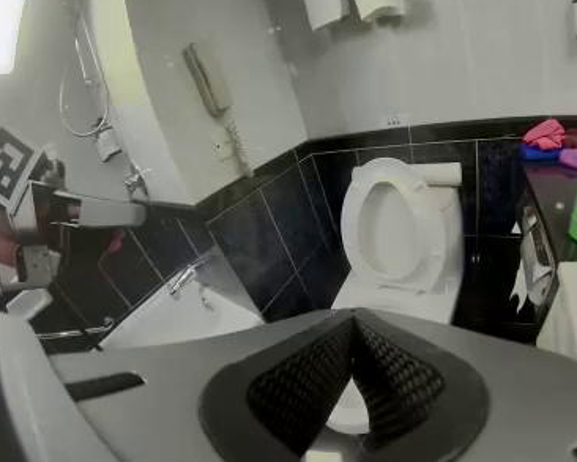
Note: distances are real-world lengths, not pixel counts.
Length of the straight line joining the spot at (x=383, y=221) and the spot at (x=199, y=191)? 0.582 meters
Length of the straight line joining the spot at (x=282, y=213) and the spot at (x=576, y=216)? 0.885 meters
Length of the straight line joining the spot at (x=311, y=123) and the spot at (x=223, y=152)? 0.424 meters
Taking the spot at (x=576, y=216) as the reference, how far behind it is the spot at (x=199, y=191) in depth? 0.505 meters
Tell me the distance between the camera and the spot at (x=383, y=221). 0.749 meters
